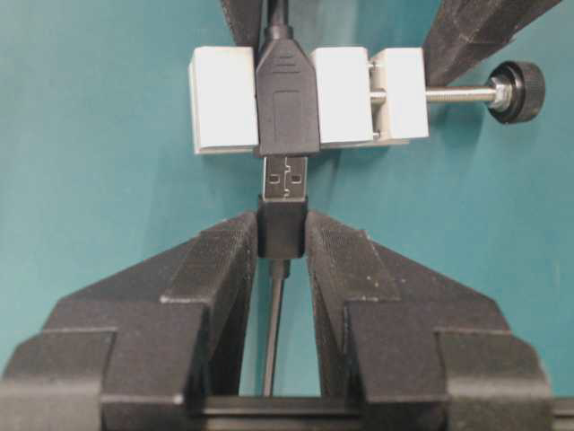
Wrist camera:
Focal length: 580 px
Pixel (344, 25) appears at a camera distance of 19 cm.
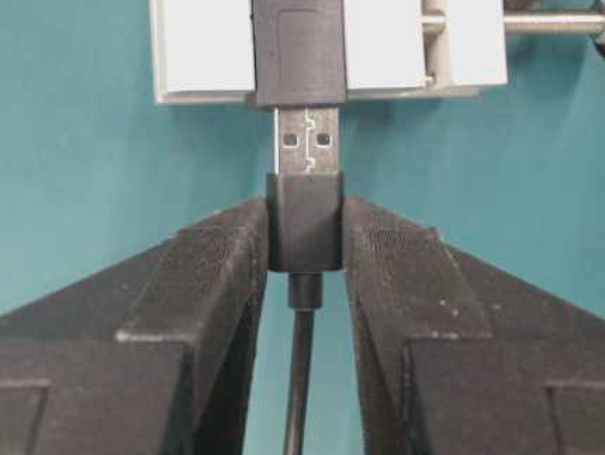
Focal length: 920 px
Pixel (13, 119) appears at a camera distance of 18 cm.
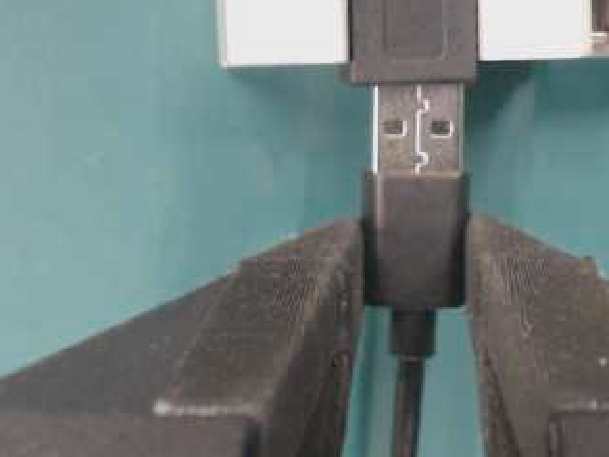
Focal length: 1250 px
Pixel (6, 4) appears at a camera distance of 18 cm.
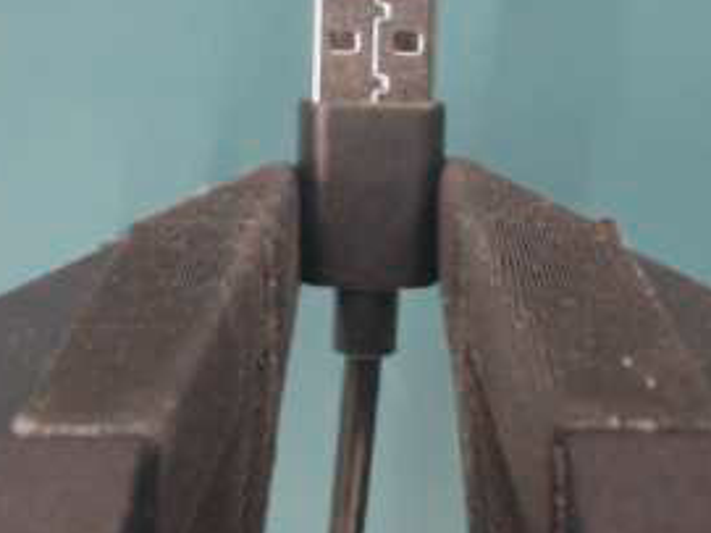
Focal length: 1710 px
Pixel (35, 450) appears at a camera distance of 8 cm.
